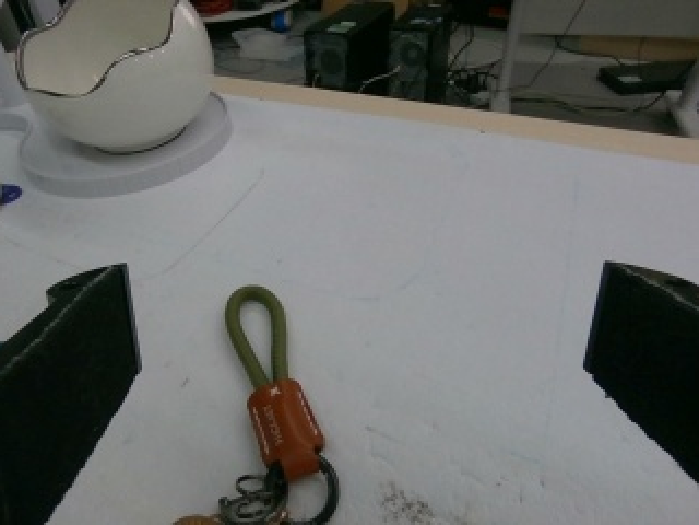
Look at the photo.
Which is the closer of the two, pixel <374, 416> or pixel <558, 178>? Pixel <374, 416>
From where this photo was taken, how far away is the keychain at pixel <269, 383> (centimeters)? ~19.6 centimeters
What is the depth value of pixel <169, 208> (centimeters)? ~30.9 centimeters
how far the keychain at pixel <269, 383> from pixel <558, 178>
(in centimeters) ~24.1 centimeters
Who's closer to the camera, pixel <457, 114> or pixel <287, 362>? Pixel <287, 362>
Could you check if pixel <287, 379> is closer to the camera than 10 centimeters? True or false? False
If I drew a straight line from pixel <457, 114> to pixel <287, 362>, how long would it be (centimeters)? ~31.5 centimeters
distance camera pixel <621, 171>
(in centimeters) ~33.2 centimeters
